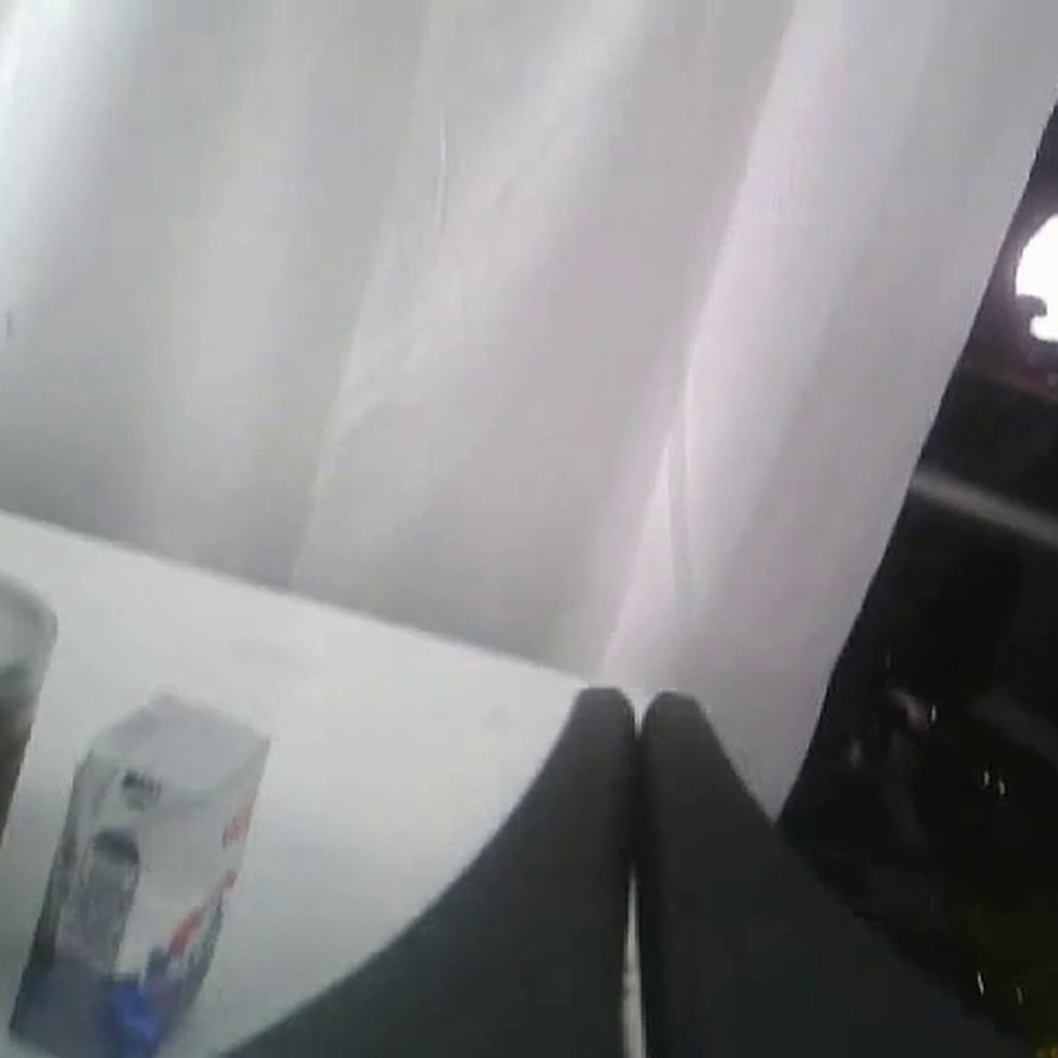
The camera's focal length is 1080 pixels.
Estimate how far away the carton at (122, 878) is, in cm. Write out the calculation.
Actual size ≈ 5.5 cm
Edge pixels: (54, 860), (225, 906)
Size in pixels = √((225 - 54)² + (906 - 860)²) = 177 px
Depth = focal length × actual size / size in pixels = 1080 × 5.5 / 177 = 33.6 cm
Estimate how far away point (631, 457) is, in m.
0.79
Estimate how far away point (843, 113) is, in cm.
73.5
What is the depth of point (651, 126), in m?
0.73
